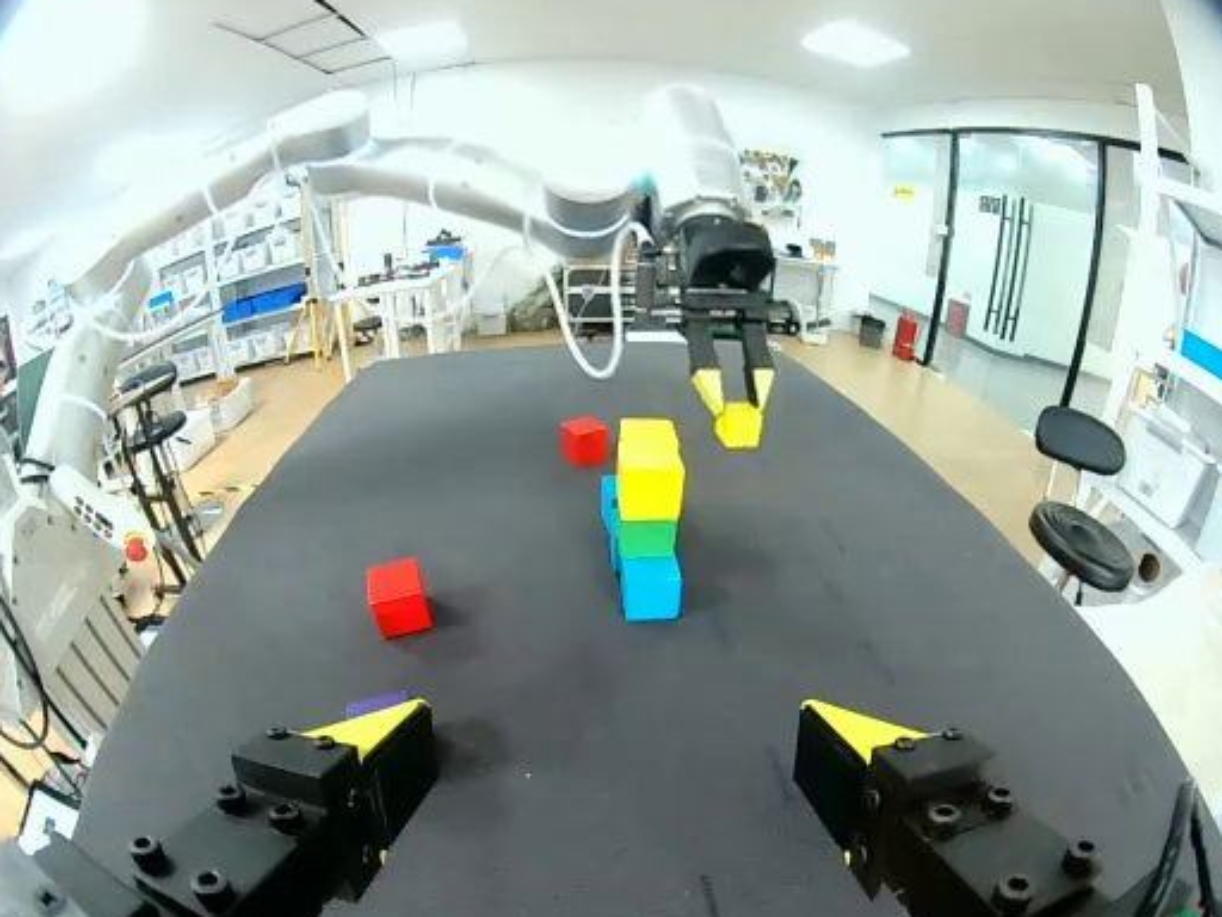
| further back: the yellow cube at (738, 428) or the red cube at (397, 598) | The yellow cube |
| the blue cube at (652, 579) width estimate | 3.2 centimeters |
